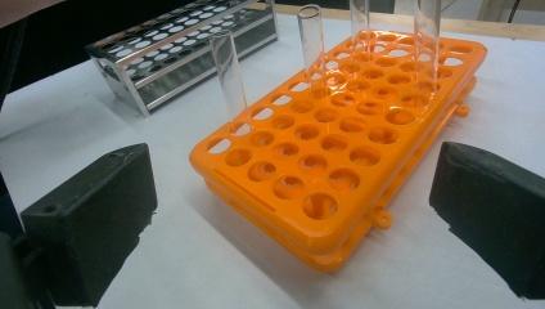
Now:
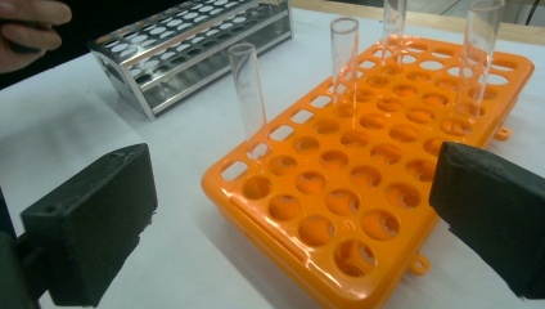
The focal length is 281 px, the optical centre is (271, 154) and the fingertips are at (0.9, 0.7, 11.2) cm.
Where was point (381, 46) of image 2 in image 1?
[353, 40]
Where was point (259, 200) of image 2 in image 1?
[239, 166]
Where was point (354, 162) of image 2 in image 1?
[324, 133]
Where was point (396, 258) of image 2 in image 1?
[356, 204]
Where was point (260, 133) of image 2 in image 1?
[241, 115]
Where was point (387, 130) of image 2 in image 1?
[355, 106]
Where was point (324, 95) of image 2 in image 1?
[302, 82]
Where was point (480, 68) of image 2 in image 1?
[433, 52]
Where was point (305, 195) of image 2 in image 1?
[280, 160]
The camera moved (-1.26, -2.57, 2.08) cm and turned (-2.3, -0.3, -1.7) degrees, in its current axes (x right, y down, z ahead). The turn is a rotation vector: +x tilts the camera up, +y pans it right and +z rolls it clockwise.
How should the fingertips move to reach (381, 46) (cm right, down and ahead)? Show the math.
Same point in image 1: (353, 40)
Lens distortion: small
Without the rotation = (353, 40) rotated by (2.3, 0.3, 1.7) degrees = (360, 29)
Shift in x = 360 - 381 = -21 px
Pixels from centre = 360 - 271 = 89 px
Depth = (focal length · move right - pixels from centre · move ahead) / shift = (281 · (-1.26) - 89 · 2.08) / (-21) = (-354.06 - 185.12) / (-21) = -539.18 / (-21) = 25.7 cm
Right of the camera = (x - centre x) · depth / focal length = (381 - 271) · 25.7 / 281 = 10.1 cm
Down from the camera = (y - centre y) · depth / focal length = (46 - 154) · 25.7 / 281 = -9.9 cm
Offset = (right, down, depth) - fingertips = (10.1, -9.9, 25.7) - (0.9, 0.7, 11.2) = (9.2, -10.6, 14.5) cm
Between the fingers? no
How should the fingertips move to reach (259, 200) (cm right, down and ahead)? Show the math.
Same point in image 1: (239, 166)
Lens distortion: small
Without the rotation = (239, 166) rotated by (2.3, 0.3, 1.7) degrees = (240, 154)
Shift in y = 154 - 200 = -46 px
Pixels from centre = 154 - 154 = 0 px
Depth = (focal length · move down - pixels from centre · move ahead) / shift = (281 · (-2.57) - 0 · 2.08) / (-46) = (-722.17 - 0) / (-46) = -722.17 / (-46) = 15.7 cm
Right of the camera = (x - centre x) · depth / focal length = (259 - 271) · 15.7 / 281 = -0.7 cm
Down from the camera = (y - centre y) · depth / focal length = (200 - 154) · 15.7 / 281 = 2.6 cm
Offset = (right, down, depth) - fingertips = (-0.7, 2.6, 15.7) - (0.9, 0.7, 11.2) = (-1.6, 1.9, 4.5) cm
Between the fingers? no
